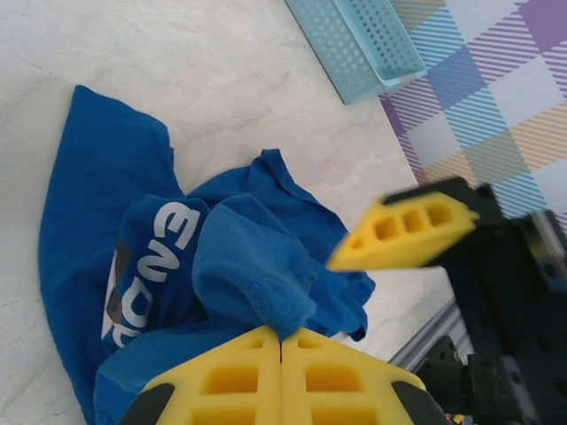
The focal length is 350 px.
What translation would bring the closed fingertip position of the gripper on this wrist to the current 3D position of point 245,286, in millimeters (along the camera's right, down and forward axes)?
(-11, -13, 11)

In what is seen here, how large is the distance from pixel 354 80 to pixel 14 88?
474 mm

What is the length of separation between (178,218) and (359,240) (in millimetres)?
134

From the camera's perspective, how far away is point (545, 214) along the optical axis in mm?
153

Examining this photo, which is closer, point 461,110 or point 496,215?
point 496,215

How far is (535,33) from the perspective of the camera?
57.1cm

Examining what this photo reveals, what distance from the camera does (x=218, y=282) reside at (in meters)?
0.121

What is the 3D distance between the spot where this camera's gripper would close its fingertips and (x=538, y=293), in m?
0.125

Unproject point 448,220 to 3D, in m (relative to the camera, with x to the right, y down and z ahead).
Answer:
(0.074, 0.003, 0.151)

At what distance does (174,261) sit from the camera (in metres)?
0.244

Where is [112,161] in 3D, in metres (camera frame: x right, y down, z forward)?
(-0.155, -0.048, 0.322)

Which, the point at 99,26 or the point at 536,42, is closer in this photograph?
the point at 99,26

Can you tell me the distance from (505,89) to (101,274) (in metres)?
0.701

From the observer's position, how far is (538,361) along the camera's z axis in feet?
0.476

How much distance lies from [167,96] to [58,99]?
0.114 m

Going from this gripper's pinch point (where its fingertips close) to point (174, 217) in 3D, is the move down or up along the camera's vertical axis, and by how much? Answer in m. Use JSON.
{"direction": "up", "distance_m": 0.033}

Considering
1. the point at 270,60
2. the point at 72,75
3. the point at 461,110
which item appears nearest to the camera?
the point at 72,75

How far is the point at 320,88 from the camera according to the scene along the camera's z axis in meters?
0.596

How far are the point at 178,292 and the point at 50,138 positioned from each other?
7.72 inches

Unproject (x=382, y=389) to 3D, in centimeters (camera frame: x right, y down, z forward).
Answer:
(1.8, 3.1, 6.1)

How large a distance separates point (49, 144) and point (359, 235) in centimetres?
29.7

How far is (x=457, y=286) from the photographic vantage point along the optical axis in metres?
0.189

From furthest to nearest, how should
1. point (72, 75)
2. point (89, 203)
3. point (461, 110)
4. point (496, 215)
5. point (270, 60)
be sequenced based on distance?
point (461, 110), point (270, 60), point (72, 75), point (89, 203), point (496, 215)

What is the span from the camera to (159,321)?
24.1cm

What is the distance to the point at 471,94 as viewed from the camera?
656 millimetres

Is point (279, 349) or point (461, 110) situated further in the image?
point (461, 110)

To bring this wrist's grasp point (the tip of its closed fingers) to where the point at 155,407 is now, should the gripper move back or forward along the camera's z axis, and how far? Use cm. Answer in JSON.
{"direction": "back", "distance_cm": 3.6}
